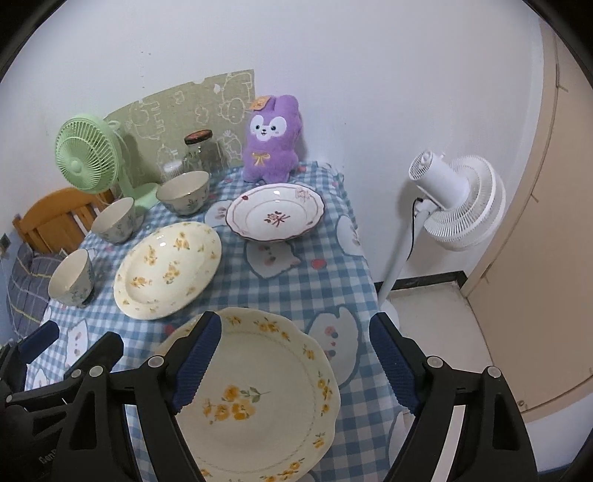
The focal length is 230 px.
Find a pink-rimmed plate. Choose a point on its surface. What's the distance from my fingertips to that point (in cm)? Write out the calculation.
Where the fingertips would meet: at (296, 317), depth ≈ 12.9 cm
Pink-rimmed plate: at (268, 213), depth ≈ 43.2 cm
Forward = object depth − fingertip depth = 43.2 − 12.9 = 30.3 cm
Right of the fingertips ≈ -5.1 cm
Down from the fingertips ≈ -11.6 cm
Straight-line distance = √(forward² + right² + down²) = √(30.3² + (-5.1)² + (-11.6)²) = 32.8 cm
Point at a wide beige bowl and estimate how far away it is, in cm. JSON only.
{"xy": [192, 183], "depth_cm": 46.8}
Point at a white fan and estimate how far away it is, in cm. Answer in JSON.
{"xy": [462, 210], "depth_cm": 45.2}
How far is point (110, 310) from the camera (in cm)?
29.2
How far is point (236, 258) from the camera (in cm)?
36.1
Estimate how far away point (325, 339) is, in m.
0.260
